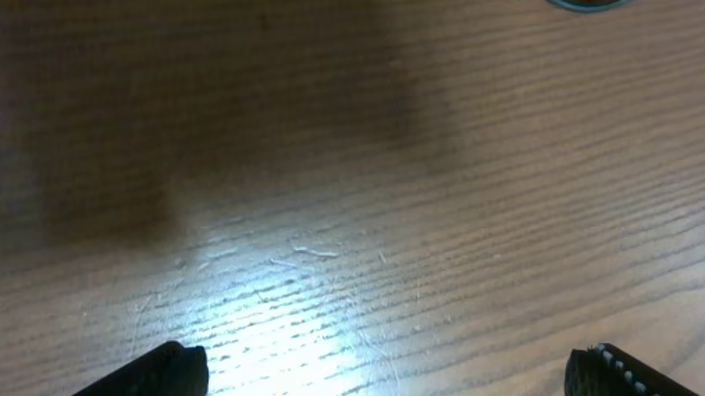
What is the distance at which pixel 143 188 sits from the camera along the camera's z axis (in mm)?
125

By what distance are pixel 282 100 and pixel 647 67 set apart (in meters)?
0.14

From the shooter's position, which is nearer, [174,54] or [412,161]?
[174,54]

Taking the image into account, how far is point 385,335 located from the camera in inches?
6.03

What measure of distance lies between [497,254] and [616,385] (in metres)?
0.08

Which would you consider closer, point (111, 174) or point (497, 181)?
point (111, 174)

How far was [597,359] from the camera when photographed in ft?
0.28

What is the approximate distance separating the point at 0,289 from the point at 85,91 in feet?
0.18

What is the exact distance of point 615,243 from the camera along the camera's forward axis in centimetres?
17.4

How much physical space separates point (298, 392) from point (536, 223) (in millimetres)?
102

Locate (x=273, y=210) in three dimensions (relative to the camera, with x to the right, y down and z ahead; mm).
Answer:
(-23, 4, 135)

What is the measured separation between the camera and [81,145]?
11.9 cm

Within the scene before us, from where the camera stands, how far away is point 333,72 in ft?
0.43

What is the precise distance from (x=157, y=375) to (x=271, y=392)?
0.07 metres

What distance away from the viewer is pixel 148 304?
131 mm

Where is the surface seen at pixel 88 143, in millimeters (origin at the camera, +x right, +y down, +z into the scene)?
(-66, -14, 120)

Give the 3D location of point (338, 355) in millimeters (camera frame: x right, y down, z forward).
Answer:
(-4, 52, 150)

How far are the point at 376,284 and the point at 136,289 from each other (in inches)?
2.77

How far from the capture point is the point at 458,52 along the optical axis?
141 mm

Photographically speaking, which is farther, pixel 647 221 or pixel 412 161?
pixel 647 221

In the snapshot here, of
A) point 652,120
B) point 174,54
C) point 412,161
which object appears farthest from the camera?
point 652,120

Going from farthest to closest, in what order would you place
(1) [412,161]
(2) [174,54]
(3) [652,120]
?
(3) [652,120], (1) [412,161], (2) [174,54]

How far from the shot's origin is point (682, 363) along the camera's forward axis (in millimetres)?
201
